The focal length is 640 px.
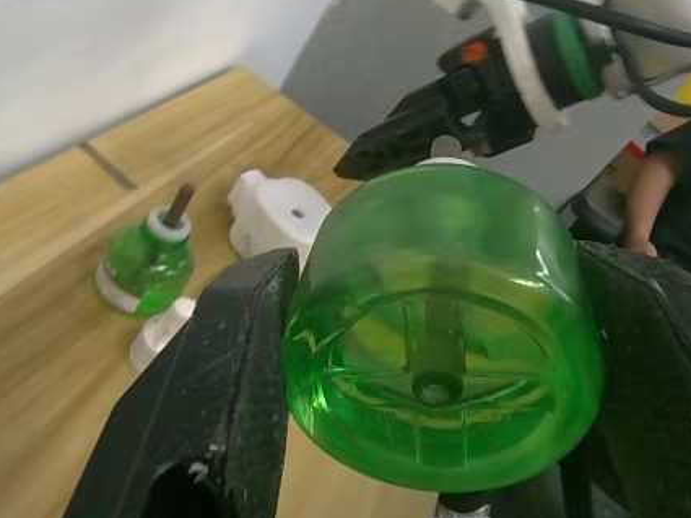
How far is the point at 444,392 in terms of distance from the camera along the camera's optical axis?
8.8 centimetres

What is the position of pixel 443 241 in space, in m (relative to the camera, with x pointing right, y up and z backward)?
(0.013, 0.002, -0.082)

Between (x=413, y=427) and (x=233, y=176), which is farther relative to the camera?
(x=233, y=176)

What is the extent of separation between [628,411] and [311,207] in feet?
1.144

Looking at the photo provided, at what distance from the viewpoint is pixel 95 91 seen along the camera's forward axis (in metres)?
0.403

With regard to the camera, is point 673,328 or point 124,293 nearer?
point 673,328

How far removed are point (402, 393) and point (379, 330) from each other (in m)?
0.011

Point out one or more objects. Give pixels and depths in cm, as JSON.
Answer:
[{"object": "green bottle", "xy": [434, 322], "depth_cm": 8.2}]

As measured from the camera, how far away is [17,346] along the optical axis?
0.978 feet

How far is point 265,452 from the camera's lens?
7.6 cm

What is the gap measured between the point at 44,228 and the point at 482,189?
31.2cm

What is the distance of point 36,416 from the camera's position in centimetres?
28.3

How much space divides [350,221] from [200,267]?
0.303 metres

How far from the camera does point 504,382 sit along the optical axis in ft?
0.279

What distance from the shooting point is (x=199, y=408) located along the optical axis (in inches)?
2.55

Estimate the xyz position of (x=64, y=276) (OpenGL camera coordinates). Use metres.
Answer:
(-0.142, -0.008, -0.334)

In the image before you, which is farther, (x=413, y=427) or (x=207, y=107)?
(x=207, y=107)

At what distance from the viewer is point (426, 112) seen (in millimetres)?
311
